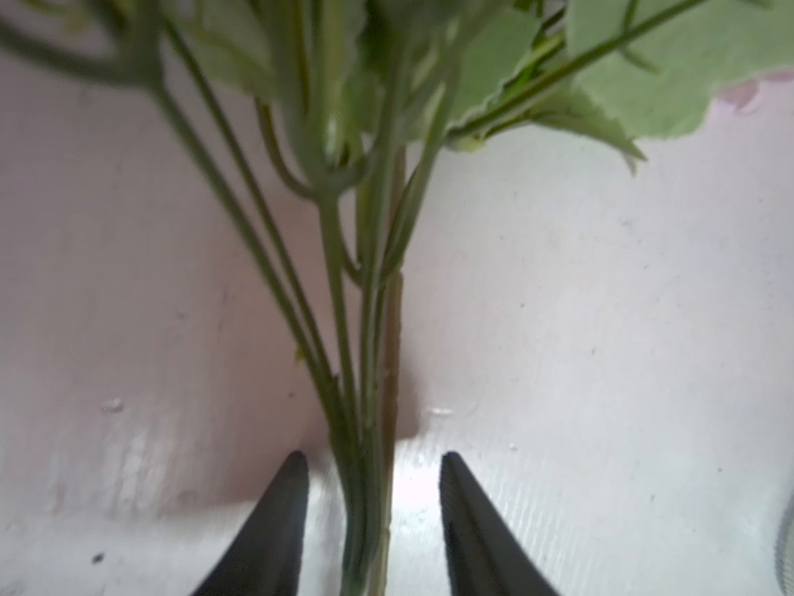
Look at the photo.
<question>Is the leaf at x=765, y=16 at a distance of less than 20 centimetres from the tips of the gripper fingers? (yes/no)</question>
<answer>yes</answer>
